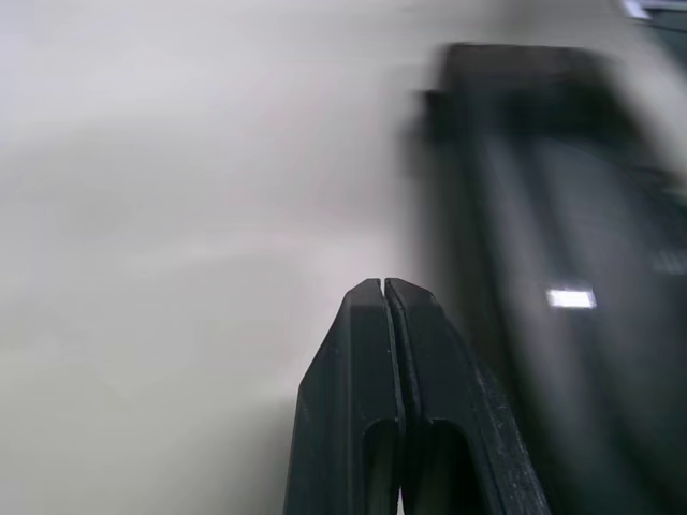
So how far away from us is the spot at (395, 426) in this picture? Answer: about 5.9 cm
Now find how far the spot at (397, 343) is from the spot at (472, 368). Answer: about 1.2 cm
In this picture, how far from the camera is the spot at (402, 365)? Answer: about 6.5 cm
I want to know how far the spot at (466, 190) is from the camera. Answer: about 12.9 cm
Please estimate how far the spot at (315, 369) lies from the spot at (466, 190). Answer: about 8.5 cm
